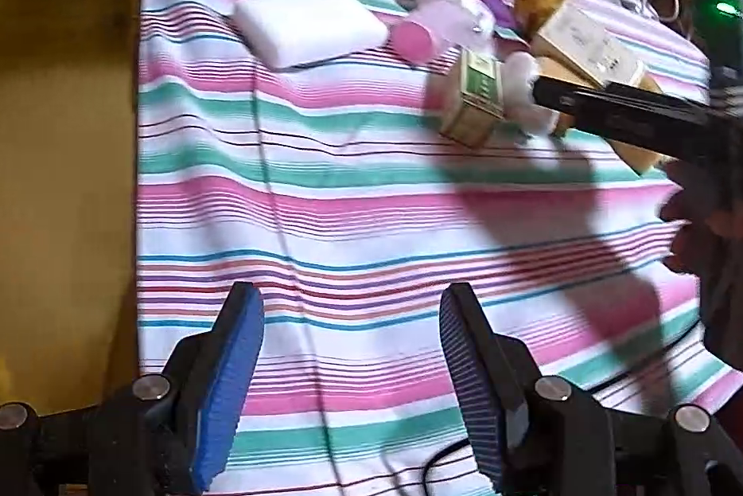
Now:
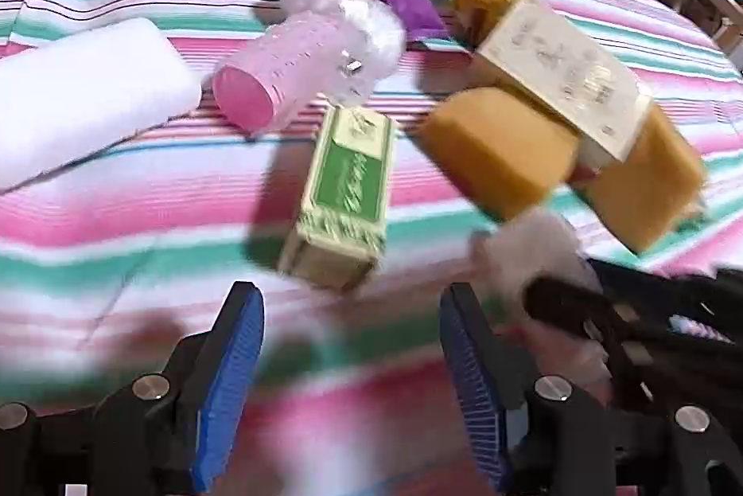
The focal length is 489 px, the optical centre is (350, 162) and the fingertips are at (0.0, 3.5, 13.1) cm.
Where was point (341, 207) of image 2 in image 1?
[480, 94]
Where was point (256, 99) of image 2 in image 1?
[423, 41]
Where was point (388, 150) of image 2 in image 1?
[496, 76]
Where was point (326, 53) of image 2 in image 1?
[456, 23]
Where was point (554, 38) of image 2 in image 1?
[584, 29]
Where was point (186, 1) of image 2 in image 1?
out of view
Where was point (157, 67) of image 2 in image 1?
[361, 17]
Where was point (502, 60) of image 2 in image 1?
[551, 38]
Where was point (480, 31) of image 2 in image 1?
[533, 28]
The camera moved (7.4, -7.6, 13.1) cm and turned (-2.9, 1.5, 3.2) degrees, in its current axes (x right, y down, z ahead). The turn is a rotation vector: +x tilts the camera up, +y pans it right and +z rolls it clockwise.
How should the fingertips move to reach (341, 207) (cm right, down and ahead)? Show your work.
Same point in image 1: (480, 94)
Lens distortion: small
Without the rotation = (480, 94) rotated by (2.9, -1.5, -3.2) degrees = (463, 62)
Disparity in y = 62 - 207 = -145 px
Pixels from centre = 62 - 162 = -100 px
Depth = (focal length * move down - pixels from centre * move ahead) / disparity = (489 * (-7.6) - (-100) * 13.1) / (-145) = (-3716.4 - (-1310)) / (-145) = -2406.4 / (-145) = 16.6 cm
Right of the camera = (x - centre x) * depth / focal length = (341 - 350) * 16.6 / 489 = -0.3 cm
Down from the camera = (y - centre y) * depth / focal length = (207 - 162) * 16.6 / 489 = 1.5 cm
Offset = (right, down, depth) - fingertips = (-0.3, 1.5, 16.6) - (0.0, 3.5, 13.1) = (-0.3, -2.0, 3.5) cm
Between the fingers? no
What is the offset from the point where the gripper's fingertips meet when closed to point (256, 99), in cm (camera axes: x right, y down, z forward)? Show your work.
Same point in image 1: (423, 41)
Lens distortion: small
Without the rotation = (423, 41) rotated by (2.9, -1.5, -3.2) degrees = (403, 11)
Disparity in x = 403 - 256 = 147 px
Pixels from centre = 403 - 350 = 53 px
Depth = (focal length * move right - pixels from centre * move ahead) / disparity = (489 * 7.4 - 53 * 13.1) / 147 = (3618.6 - 694.3) / 147 = 2924.3 / 147 = 19.9 cm
Right of the camera = (x - centre x) * depth / focal length = (256 - 350) * 19.9 / 489 = -3.8 cm
Down from the camera = (y - centre y) * depth / focal length = (99 - 162) * 19.9 / 489 = -2.6 cm
Offset = (right, down, depth) - fingertips = (-3.8, -2.6, 19.9) - (0.0, 3.5, 13.1) = (-3.8, -6.1, 6.8) cm
Between the fingers? no
